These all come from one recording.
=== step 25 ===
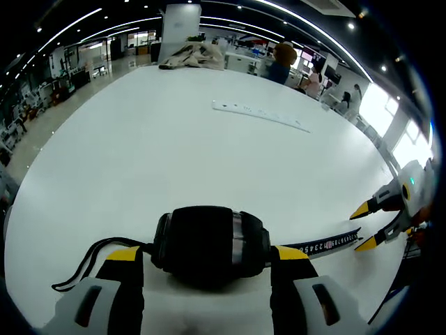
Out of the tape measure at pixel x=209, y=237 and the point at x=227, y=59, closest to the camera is the tape measure at pixel x=209, y=237.
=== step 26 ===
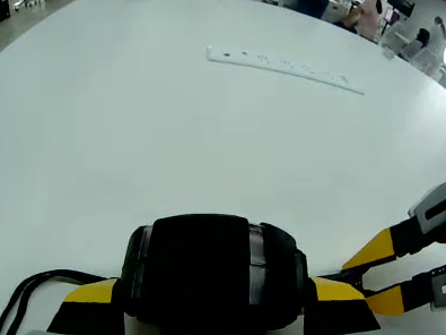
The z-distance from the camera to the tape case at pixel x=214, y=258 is 2.8 inches.
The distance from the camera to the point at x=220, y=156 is 8.5 inches.
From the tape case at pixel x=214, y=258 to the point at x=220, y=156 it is 5.9 inches.
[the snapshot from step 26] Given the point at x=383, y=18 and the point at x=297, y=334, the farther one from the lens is the point at x=383, y=18.
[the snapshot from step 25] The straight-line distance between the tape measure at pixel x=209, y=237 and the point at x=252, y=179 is 6.1 inches.
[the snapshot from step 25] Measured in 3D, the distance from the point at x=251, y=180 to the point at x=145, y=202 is 5.8 inches.
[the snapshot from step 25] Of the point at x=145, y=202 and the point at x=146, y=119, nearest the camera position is the point at x=145, y=202.
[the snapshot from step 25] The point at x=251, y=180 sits 8.3 inches from the camera.
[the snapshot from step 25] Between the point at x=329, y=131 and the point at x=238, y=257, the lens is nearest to the point at x=238, y=257.
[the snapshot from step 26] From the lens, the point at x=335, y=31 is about 28.1 inches away.
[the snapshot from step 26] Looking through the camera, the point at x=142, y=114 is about 9.2 inches away.
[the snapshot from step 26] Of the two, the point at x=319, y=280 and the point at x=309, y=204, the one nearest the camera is the point at x=319, y=280.
